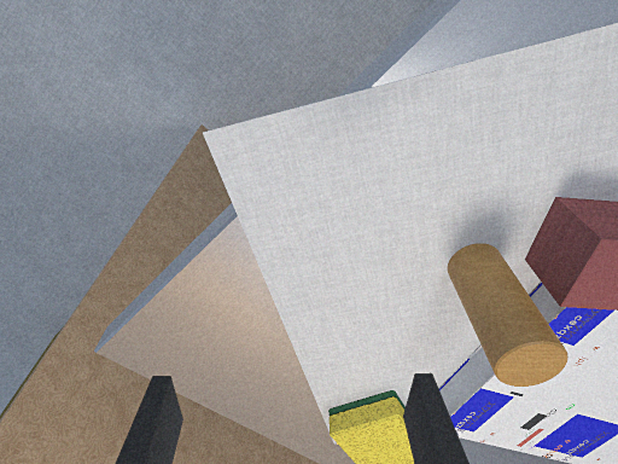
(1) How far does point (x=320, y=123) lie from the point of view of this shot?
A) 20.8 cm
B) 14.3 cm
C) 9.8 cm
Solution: A
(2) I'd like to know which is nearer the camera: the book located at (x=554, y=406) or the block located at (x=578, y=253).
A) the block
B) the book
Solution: A
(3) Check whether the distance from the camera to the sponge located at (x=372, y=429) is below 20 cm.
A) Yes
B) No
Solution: B
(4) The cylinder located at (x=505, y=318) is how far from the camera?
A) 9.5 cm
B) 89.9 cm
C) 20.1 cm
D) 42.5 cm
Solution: C
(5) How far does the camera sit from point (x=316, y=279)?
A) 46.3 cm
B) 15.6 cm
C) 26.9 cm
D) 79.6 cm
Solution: C
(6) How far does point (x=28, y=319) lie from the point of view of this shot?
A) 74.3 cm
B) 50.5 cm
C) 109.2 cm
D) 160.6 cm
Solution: D
